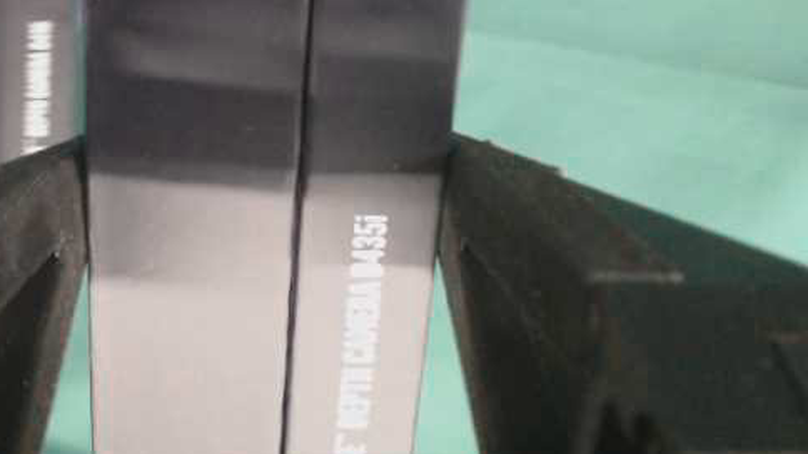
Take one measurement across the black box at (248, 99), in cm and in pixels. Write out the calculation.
Physical size ≈ 4.9 cm
Edge pixels: (87, 99), (453, 99)
Size in pixels = 453 − 87 = 366 px
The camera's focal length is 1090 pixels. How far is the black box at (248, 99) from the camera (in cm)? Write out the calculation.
Distance = focal length × physical size ÷ size in pixels = 1090 × 4.9 ÷ 366 = 14.6 cm
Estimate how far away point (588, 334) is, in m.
0.100
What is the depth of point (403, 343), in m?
0.158
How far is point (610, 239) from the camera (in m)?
0.106
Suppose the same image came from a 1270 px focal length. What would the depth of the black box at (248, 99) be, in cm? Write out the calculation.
Distance = focal length × physical size ÷ size in pixels = 1270 × 4.9 ÷ 366 = 17.0 cm
